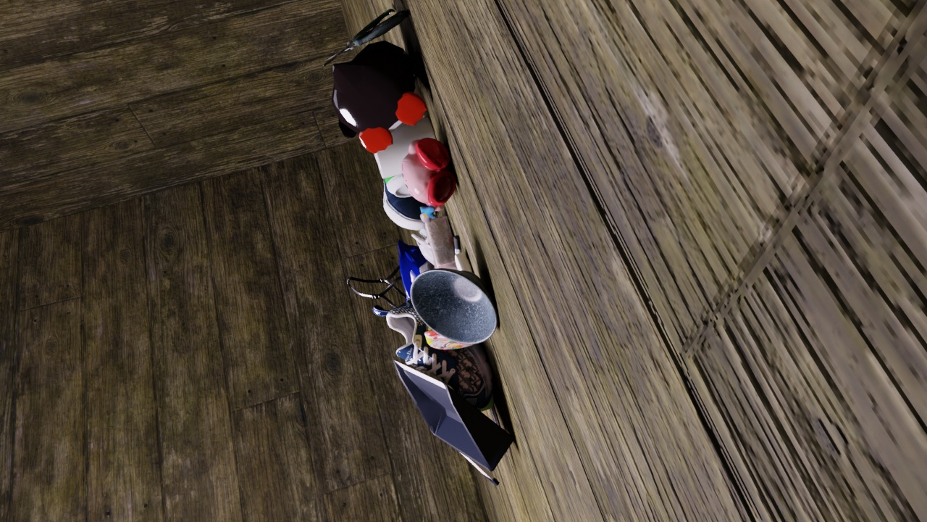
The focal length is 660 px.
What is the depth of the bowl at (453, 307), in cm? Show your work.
Edge pixels: (413, 306), (494, 307)
Real size parallel to the image plane ≈ 11.8 cm
Size in pixels = sqrt((494 - 413)^2 + (307 - 306)^2) = 81 px
Depth = focal length * real size / size in pixels = 660 * 11.8 / 81 = 96.1 cm
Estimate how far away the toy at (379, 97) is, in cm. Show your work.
Edge pixels: (377, 41), (377, 152)
Real size parallel to the image plane ≈ 17.0 cm
Size in pixels = 152 - 41 = 111 px
Depth = focal length * real size / size in pixels = 660 * 17.0 / 111 = 101.1 cm
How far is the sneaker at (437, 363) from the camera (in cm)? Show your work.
Edge pixels: (373, 311), (492, 386)
Real size parallel to the image plane ≈ 25.6 cm
Size in pixels = sqrt((492 - 373)^2 + (386 - 311)^2) = 141 px
Depth = focal length * real size / size in pixels = 660 * 25.6 / 141 = 119.8 cm
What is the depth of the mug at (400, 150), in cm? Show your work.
Edge pixels: (428, 117), (379, 170)
Real size parallel to the image plane ≈ 11.9 cm
Size in pixels = sqrt((428 - 379)^2 + (170 - 117)^2) = 72 px
Depth = focal length * real size / size in pixels = 660 * 11.9 / 72 = 109.1 cm
